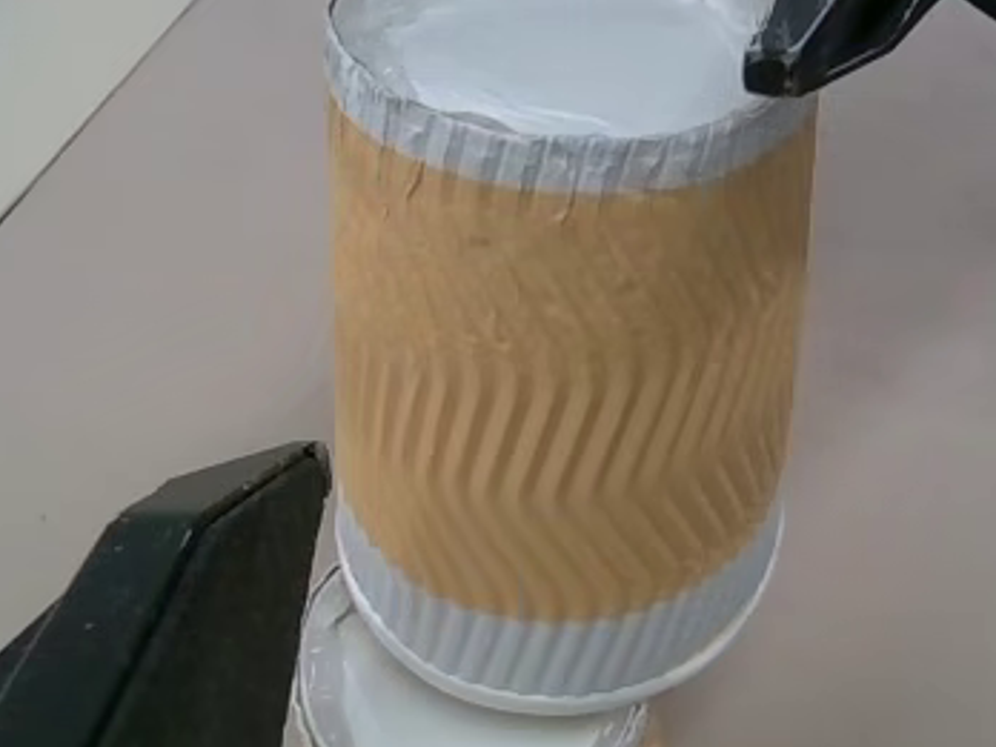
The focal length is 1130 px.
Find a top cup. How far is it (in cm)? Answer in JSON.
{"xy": [573, 207], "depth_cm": 10.7}
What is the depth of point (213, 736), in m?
0.074
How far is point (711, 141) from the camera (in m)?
0.107
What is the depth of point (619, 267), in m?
0.111
